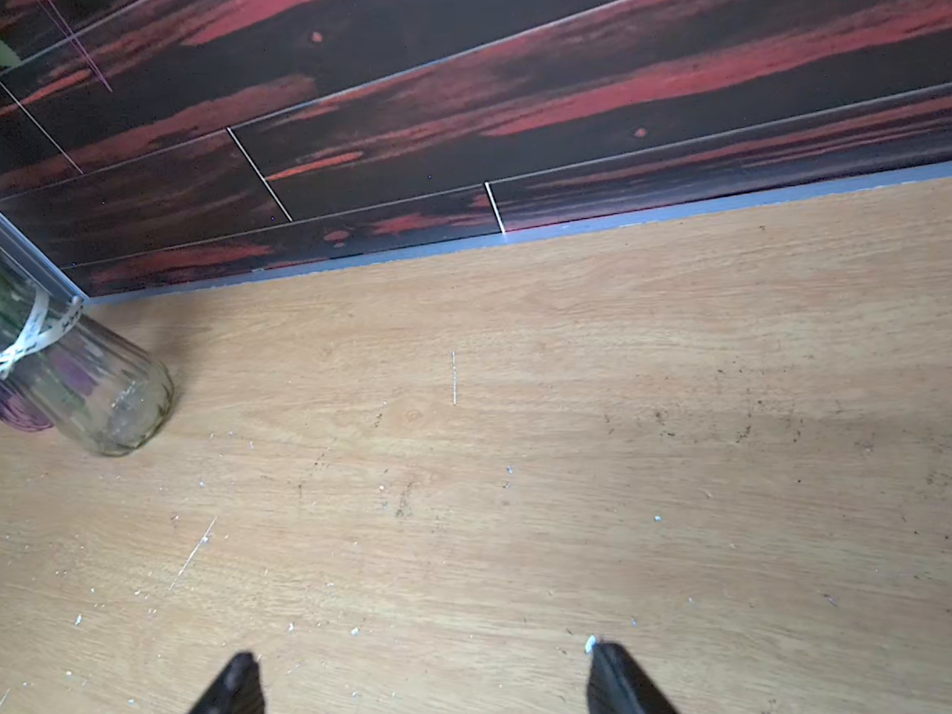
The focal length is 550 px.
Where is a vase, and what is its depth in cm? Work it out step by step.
Location: (84, 375)
Opposite edges: (7, 386), (69, 300)
Size in the image = sqrt((69 - 7)^2 + (386 - 300)^2) = 106 px
Real size ≈ 8.6 cm
Depth = focal length * real size / size in the image = 550 * 8.6 / 106 = 44.6 cm
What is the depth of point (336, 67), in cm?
45.5
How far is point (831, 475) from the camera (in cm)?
28.5
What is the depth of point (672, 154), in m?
0.437
